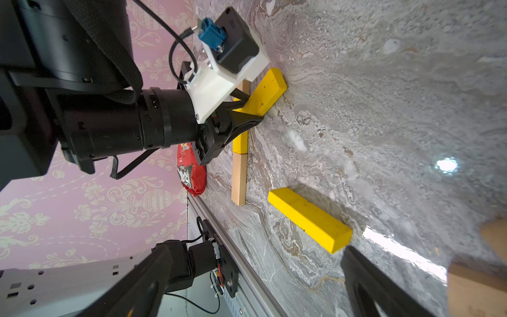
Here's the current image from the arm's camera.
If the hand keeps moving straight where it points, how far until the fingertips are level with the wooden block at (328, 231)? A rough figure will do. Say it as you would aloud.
fifty-two millimetres

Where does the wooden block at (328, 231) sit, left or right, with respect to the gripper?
right

